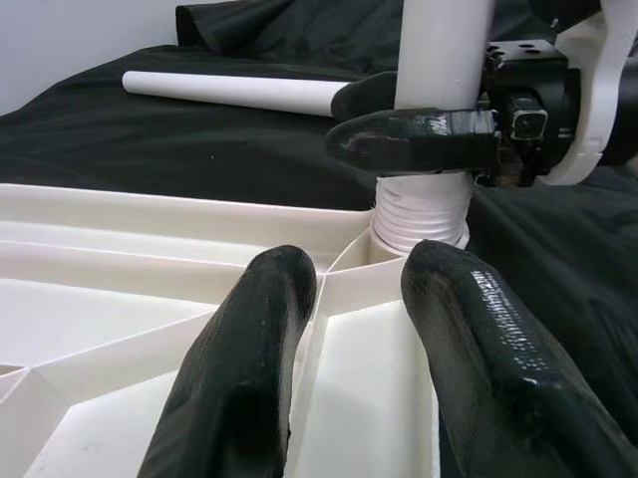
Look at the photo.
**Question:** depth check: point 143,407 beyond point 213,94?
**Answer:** no

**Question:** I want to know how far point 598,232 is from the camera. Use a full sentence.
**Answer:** From the lens, point 598,232 is about 0.266 m away.

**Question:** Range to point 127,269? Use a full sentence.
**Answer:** The z-distance from the camera to point 127,269 is 0.208 m.

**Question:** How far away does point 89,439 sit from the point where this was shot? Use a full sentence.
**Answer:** The distance from the camera to point 89,439 is 0.155 m.

